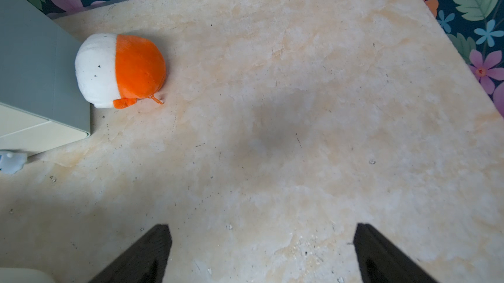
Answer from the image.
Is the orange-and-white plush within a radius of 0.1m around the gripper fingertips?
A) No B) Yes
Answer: A
